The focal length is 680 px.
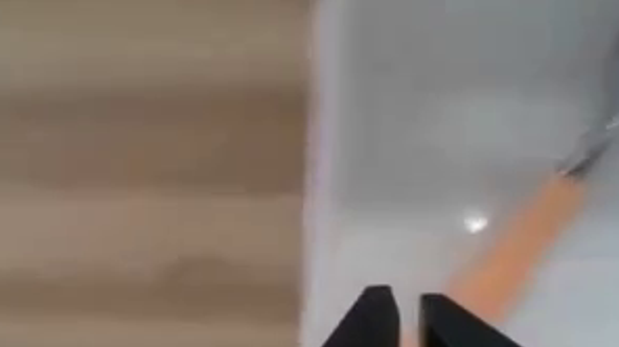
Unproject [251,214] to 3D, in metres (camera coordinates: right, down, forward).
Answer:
(-0.018, 0.013, 0.218)

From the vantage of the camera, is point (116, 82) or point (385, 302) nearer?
point (385, 302)

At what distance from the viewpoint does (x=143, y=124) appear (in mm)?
218

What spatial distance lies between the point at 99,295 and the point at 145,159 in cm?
4.9

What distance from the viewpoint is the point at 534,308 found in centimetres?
21.1

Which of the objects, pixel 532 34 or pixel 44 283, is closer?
pixel 532 34

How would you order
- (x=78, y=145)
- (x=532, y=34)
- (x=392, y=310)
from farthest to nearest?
(x=78, y=145) → (x=532, y=34) → (x=392, y=310)

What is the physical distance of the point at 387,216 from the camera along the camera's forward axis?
0.212 metres

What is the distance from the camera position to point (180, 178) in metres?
0.219

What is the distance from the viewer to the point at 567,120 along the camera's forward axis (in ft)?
0.665

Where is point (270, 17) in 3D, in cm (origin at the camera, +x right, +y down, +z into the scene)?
(-1.1, -4.7, 20.8)

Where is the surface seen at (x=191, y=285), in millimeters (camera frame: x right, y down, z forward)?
(-38, 37, 224)

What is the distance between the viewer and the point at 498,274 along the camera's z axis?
0.210 meters

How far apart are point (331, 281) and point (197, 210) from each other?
4.8 cm

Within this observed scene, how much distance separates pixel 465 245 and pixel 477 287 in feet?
0.046

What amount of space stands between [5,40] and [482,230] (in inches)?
6.29

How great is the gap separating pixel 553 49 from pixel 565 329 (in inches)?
3.47

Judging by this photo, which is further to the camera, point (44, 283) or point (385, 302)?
point (44, 283)

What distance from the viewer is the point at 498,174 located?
0.679ft

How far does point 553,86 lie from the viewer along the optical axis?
0.202m

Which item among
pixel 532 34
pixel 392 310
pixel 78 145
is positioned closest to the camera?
pixel 392 310

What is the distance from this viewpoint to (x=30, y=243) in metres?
0.228
